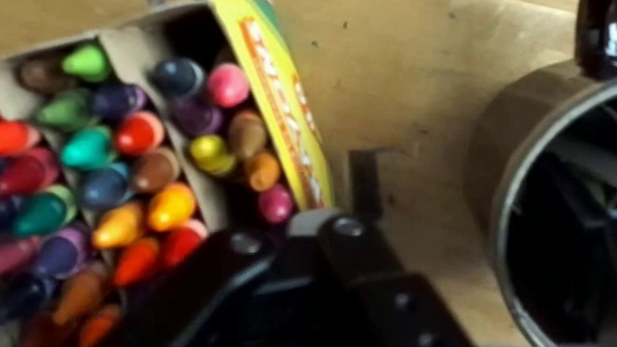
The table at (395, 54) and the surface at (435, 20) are 17 mm apart.
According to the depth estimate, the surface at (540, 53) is 225 mm from the camera.
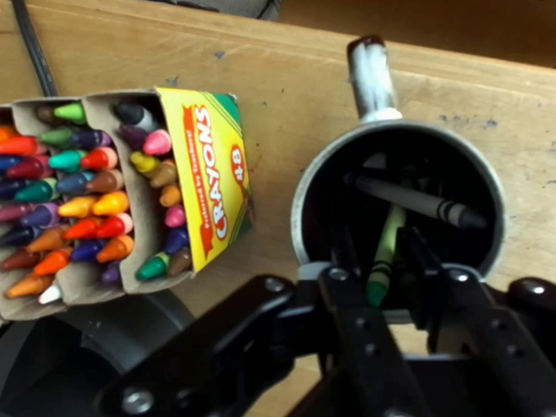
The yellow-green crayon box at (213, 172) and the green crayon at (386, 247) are 84 mm apart.
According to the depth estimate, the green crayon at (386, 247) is 171 mm from the camera.
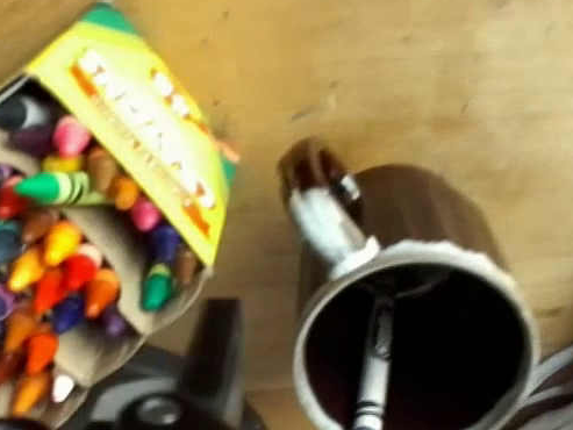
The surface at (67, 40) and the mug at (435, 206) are 122 mm apart.
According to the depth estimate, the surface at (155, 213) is 235 mm from the camera.
